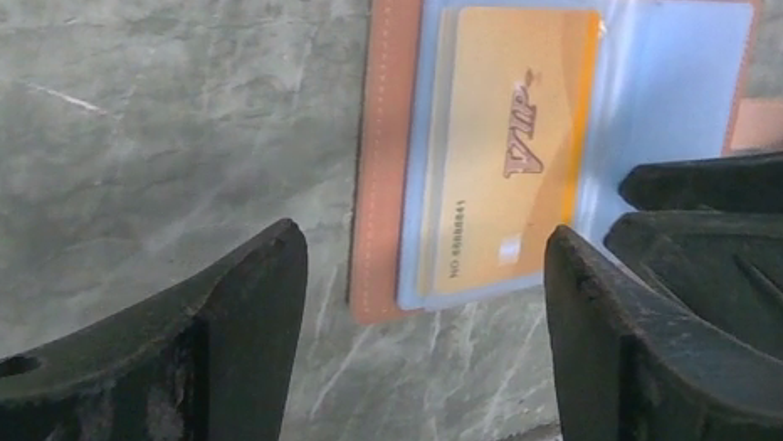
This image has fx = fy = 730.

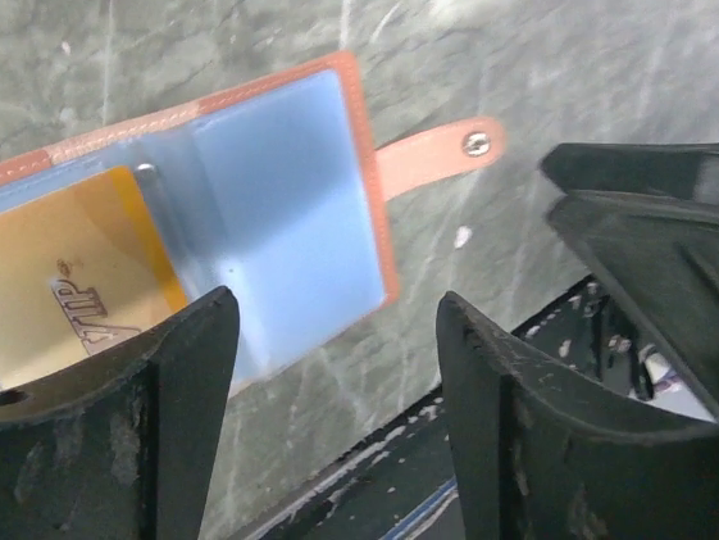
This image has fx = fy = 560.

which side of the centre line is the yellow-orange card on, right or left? left
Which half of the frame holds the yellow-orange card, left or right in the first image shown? right
